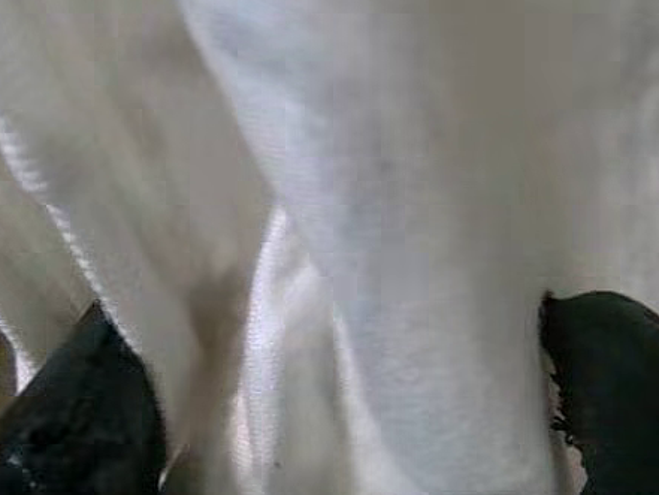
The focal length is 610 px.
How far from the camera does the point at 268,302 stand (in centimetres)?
8.5

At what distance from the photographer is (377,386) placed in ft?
0.267

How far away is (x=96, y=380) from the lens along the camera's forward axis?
0.226 feet

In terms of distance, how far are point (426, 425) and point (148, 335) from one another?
0.127ft

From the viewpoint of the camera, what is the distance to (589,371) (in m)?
0.080

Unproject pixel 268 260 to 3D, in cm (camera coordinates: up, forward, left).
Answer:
(-0.2, 9.4, 1.0)

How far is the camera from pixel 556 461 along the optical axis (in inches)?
3.43

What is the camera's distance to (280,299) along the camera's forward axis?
8.5 cm

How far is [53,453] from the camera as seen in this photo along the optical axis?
0.062 metres

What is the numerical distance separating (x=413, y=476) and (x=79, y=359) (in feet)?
0.159

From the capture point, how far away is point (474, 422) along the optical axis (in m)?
0.081

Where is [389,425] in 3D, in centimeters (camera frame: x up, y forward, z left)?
(-2.5, 8.3, -0.8)

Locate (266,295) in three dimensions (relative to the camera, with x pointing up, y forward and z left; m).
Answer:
(-0.007, 0.086, 0.009)

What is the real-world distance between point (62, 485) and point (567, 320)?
6.7 cm

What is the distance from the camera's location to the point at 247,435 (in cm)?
8.4
